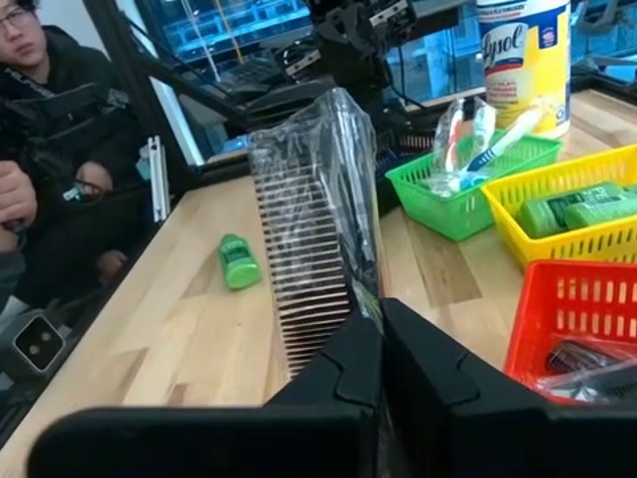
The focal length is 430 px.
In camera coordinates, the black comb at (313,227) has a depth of 4.5 in.
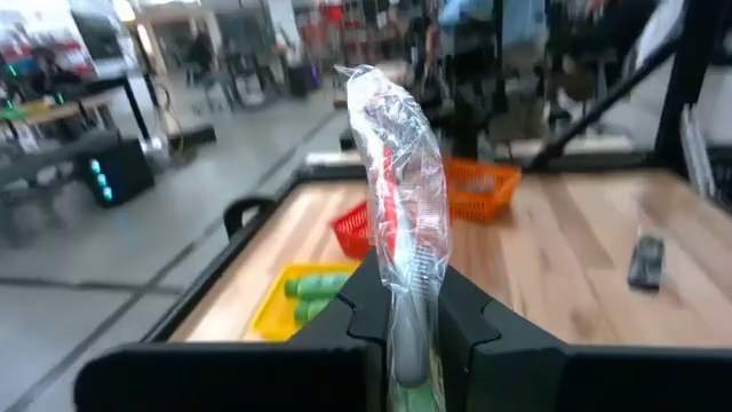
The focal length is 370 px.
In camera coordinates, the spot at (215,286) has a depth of 22.8 in.
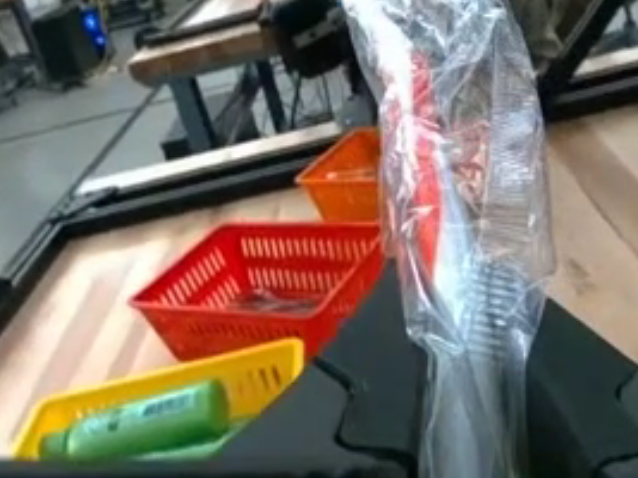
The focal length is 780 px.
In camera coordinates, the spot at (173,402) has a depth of 17.1 in.
